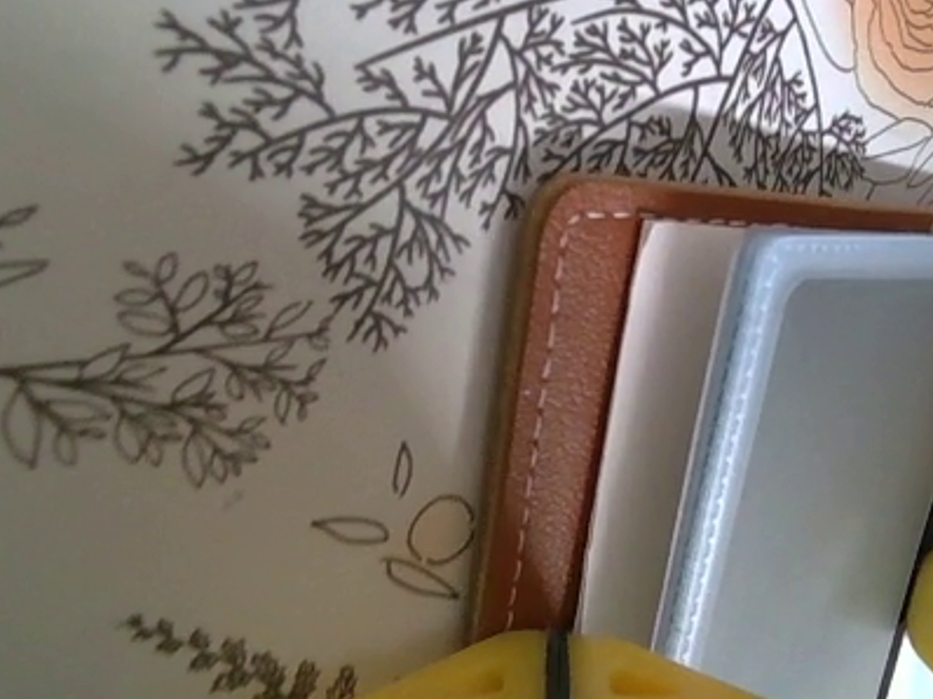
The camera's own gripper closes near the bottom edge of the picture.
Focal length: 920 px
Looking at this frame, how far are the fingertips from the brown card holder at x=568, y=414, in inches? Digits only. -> 1.1
